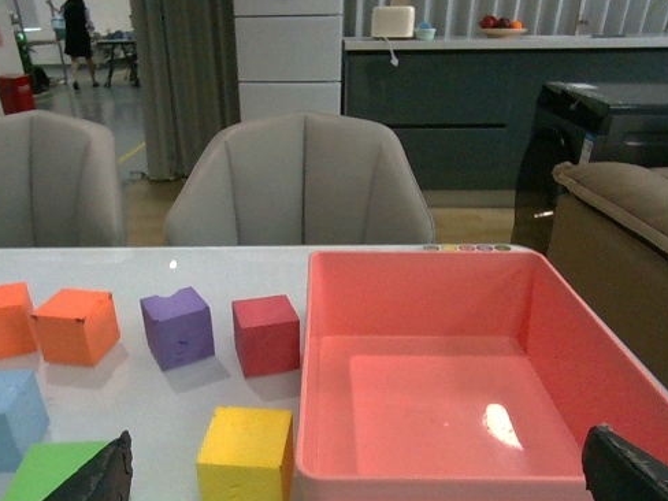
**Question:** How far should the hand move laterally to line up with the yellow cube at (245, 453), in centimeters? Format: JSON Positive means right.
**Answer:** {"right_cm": -4.1}

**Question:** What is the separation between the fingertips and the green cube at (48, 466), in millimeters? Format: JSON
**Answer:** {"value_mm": 328}

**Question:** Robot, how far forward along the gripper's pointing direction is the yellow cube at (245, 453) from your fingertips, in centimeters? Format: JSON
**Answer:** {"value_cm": 20.7}

